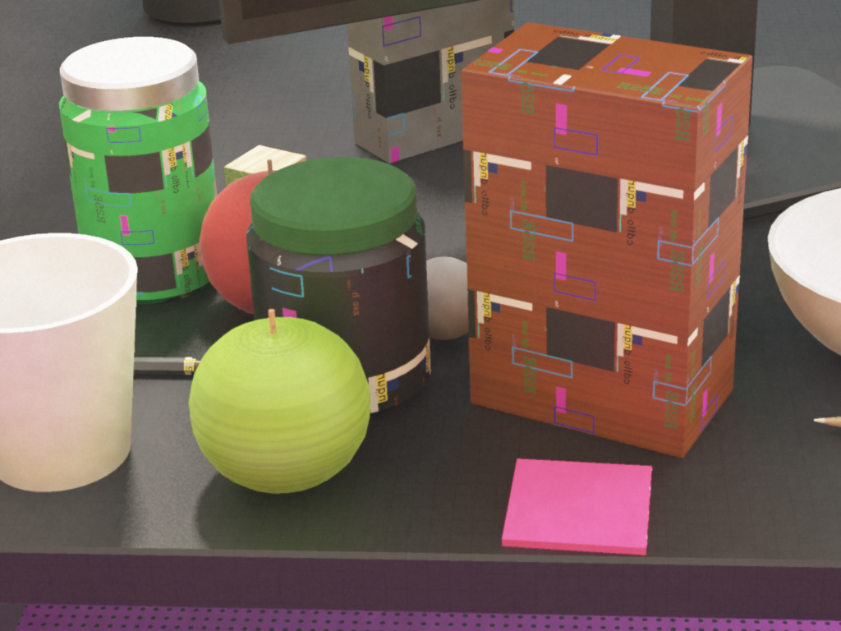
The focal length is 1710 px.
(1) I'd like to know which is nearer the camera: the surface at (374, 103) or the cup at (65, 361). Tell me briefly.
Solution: The cup at (65, 361), it seems.
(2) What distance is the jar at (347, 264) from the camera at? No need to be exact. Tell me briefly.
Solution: Depth: 72 cm.
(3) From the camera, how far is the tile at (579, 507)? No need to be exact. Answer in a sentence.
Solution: The camera is 70 cm from the tile at (579, 507).
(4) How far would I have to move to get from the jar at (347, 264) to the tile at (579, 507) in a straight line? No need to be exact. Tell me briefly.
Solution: Close to 14 cm.
